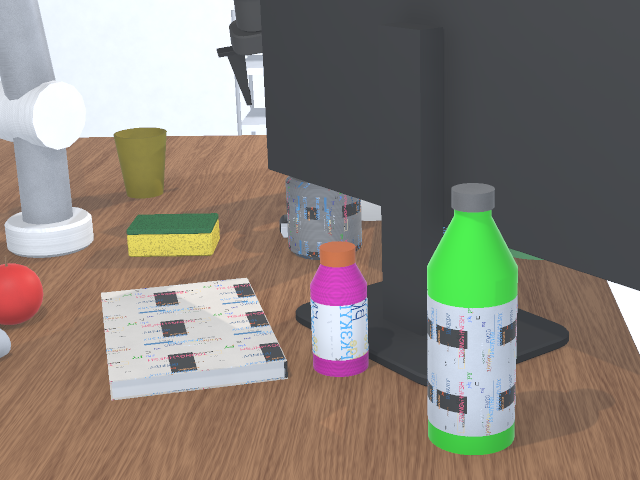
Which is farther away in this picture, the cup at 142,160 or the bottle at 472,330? the cup
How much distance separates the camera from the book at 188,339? 98.8 cm
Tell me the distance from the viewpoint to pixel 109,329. 101.6 cm
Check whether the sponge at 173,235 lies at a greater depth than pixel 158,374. yes
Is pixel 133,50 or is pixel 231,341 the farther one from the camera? pixel 133,50
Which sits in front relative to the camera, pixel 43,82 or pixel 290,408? pixel 290,408
